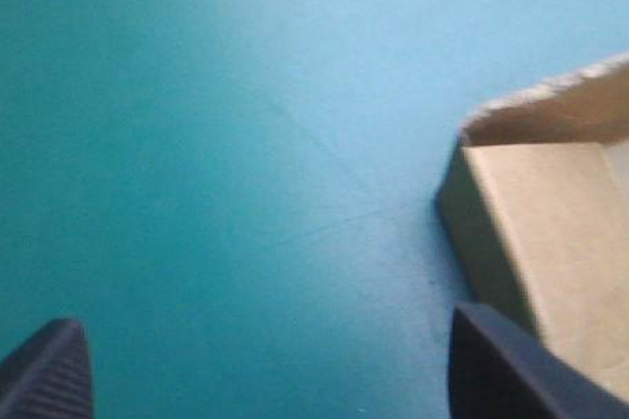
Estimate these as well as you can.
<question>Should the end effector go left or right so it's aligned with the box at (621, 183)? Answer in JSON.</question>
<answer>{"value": "right"}</answer>
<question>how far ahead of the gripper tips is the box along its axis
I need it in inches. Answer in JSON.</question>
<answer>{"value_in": 9.1}</answer>
